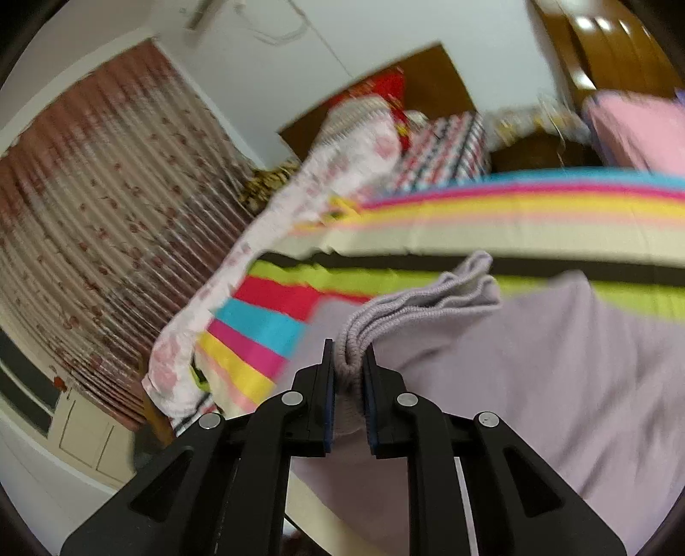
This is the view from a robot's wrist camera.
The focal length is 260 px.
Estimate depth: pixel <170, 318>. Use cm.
170

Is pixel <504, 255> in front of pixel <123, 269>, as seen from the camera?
yes

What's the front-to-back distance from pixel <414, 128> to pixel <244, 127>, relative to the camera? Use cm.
81

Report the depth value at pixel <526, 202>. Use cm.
32

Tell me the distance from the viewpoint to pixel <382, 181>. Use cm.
100

